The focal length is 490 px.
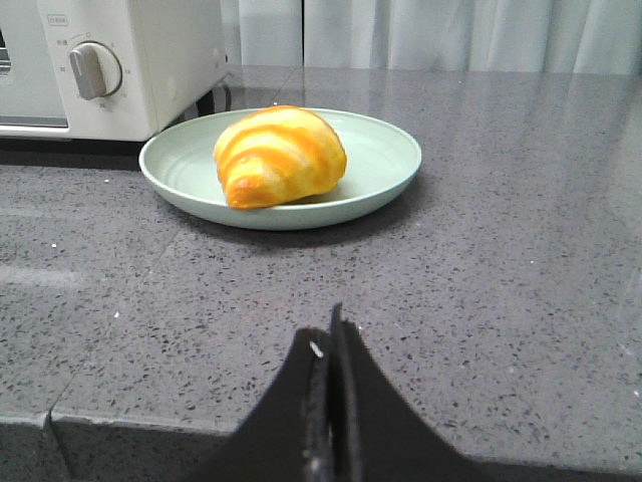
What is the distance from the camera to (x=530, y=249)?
287 millimetres

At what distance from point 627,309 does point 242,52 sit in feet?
2.032

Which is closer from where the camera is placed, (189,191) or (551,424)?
(551,424)

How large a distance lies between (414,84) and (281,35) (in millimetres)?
208

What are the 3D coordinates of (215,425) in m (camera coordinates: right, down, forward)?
(-0.038, 0.072, 0.182)

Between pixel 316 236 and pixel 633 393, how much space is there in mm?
173

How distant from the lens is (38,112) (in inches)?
14.51

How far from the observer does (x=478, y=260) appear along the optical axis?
27.6 cm

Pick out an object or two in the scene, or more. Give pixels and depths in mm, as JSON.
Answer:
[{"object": "plate", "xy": [385, 162], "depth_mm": 377}, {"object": "white curtains", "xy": [451, 36], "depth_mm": 680}]

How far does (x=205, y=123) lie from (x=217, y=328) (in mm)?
228

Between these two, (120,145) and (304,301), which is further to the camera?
(120,145)

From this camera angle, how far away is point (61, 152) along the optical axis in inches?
16.24

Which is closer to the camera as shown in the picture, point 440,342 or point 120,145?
point 440,342

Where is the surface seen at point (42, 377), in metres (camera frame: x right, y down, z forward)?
(-0.111, 0.060, 0.202)

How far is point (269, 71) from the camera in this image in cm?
69.3

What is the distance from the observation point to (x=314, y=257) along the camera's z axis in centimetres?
27.9

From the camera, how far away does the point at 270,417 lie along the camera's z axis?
0.077m

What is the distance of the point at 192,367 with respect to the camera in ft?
0.676
